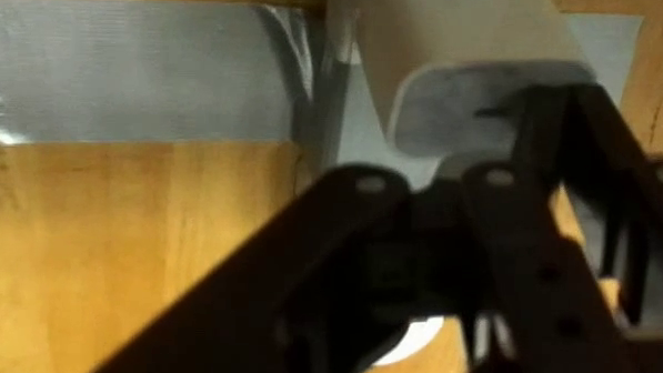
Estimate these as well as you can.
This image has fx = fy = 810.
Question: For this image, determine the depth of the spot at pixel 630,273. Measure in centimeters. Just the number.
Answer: 13

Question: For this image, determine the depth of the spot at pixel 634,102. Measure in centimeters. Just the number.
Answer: 26

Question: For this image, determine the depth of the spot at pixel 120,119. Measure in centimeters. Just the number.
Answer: 25

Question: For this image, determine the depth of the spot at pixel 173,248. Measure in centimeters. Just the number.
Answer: 29

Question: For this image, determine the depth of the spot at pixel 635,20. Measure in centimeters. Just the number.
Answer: 24

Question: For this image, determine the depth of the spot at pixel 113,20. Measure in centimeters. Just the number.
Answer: 22

